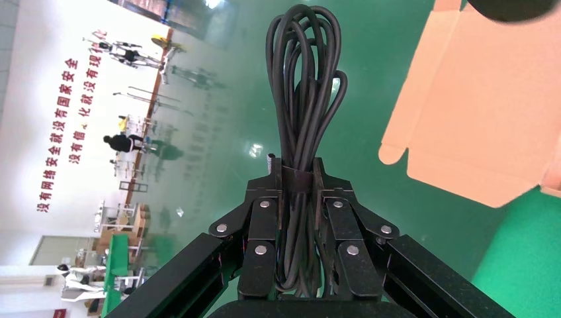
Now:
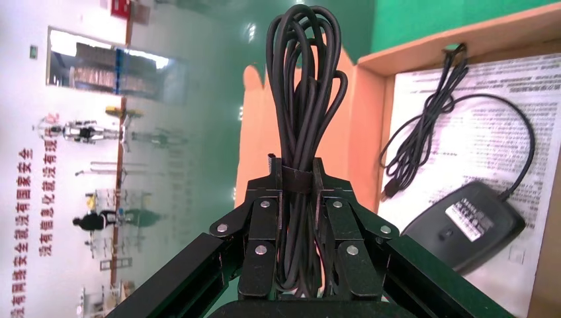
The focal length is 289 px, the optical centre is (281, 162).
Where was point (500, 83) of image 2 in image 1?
out of view
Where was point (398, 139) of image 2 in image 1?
out of view
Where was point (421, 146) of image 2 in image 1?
out of view
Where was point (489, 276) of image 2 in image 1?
out of view
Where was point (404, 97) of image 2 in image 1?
out of view
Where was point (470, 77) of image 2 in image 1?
out of view
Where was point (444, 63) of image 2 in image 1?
out of view
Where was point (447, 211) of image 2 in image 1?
out of view
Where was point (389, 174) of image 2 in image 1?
out of view
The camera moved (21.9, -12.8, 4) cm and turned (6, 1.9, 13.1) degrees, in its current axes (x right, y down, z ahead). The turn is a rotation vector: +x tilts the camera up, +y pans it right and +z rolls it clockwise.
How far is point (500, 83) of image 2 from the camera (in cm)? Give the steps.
Same point in image 1: out of view, so can't triangulate
Depth by eye ≈ 22.9 cm
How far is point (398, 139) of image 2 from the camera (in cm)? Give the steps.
Same point in image 1: out of view, so can't triangulate
Depth by eye ≈ 30.1 cm
